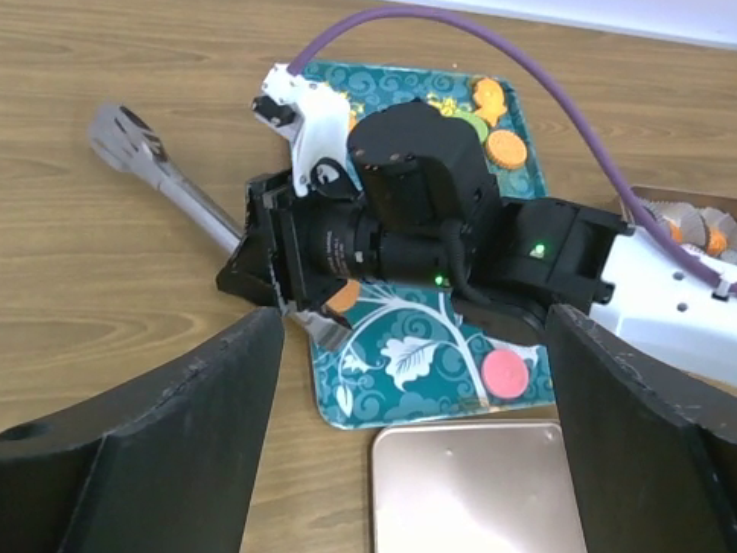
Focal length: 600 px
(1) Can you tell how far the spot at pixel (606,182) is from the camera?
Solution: 65.5 centimeters
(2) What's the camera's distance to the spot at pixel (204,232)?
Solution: 51.4 centimeters
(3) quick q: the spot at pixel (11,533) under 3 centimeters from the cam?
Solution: no
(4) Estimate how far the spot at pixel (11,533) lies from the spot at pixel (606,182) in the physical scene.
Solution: 68.2 centimeters
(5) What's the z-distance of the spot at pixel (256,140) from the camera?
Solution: 56.6 centimeters
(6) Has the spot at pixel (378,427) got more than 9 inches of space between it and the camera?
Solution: yes
